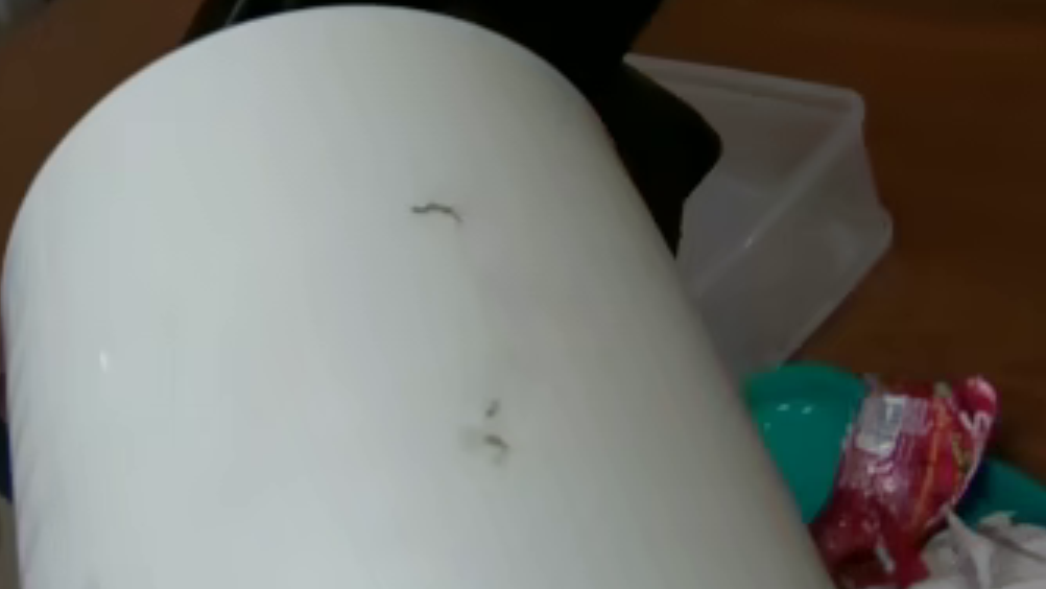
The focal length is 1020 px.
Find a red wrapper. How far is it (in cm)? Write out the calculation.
Position in the image: (922, 430)
Edge pixels: (842, 454), (954, 504)
Size in the image = sqrt((954 - 842)^2 + (504 - 454)^2) = 123 px
Actual size ≈ 5.6 cm
Distance = focal length * actual size / size in the image = 1020 * 5.6 / 123 = 46.4 cm
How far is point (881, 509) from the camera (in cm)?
47.6
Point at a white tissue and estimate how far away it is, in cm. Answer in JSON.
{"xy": [991, 556], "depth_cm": 41.5}
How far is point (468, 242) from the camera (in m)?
0.08
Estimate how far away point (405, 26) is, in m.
0.10
